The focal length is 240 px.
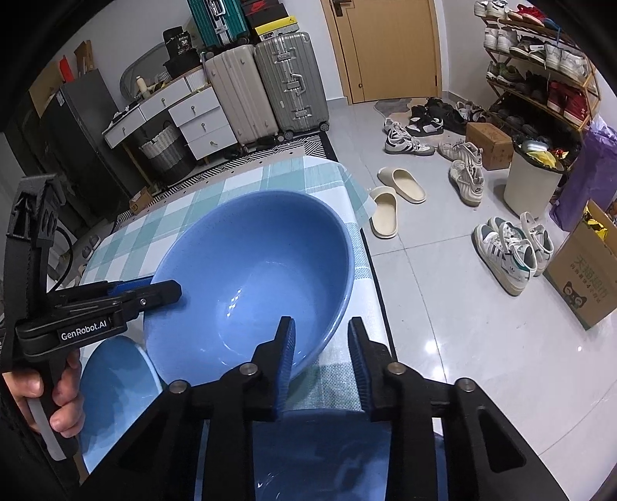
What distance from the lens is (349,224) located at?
303 mm

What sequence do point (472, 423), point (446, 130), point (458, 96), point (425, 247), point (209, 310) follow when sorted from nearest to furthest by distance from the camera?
point (472, 423)
point (209, 310)
point (425, 247)
point (446, 130)
point (458, 96)

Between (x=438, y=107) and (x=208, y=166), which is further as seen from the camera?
(x=208, y=166)

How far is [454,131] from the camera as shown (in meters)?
1.309

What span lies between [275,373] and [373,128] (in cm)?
183.9

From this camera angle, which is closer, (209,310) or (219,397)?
(219,397)

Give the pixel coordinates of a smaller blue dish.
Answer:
[115, 393]

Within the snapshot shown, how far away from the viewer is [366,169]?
3.979 feet

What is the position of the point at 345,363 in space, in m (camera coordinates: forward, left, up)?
(0.205, -0.024, -0.090)

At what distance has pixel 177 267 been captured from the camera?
0.209 meters

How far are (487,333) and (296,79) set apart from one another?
184.1 centimetres

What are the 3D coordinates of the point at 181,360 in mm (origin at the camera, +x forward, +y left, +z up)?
(164, 117, -80)

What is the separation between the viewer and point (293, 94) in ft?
4.553

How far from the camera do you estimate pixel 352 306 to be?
23.8 cm

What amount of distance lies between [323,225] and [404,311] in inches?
24.56

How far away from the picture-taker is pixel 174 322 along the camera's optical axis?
189 mm

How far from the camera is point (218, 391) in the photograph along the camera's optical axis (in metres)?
0.068

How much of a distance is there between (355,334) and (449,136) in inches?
68.48
